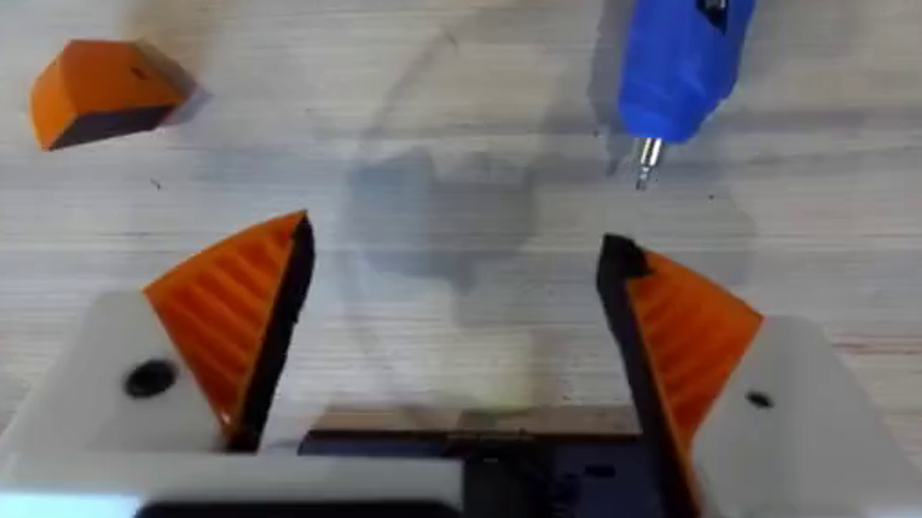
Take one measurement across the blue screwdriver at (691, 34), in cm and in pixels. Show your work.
Actual size ≈ 4.4 cm
Edge pixels: (630, 21), (742, 45)
Size in the image = √((742 − 630)² + (45 − 21)²) = 115 px
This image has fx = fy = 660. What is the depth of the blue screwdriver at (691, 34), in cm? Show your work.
Depth = focal length × actual size / size in the image = 660 × 4.4 / 115 = 25.3 cm
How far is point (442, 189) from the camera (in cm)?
32.0
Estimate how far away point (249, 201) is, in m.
0.327
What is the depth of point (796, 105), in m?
0.303
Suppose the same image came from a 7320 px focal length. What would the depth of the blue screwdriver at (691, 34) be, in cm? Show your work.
Depth = focal length × actual size / size in the image = 7320 × 4.4 / 115 = 280.1 cm
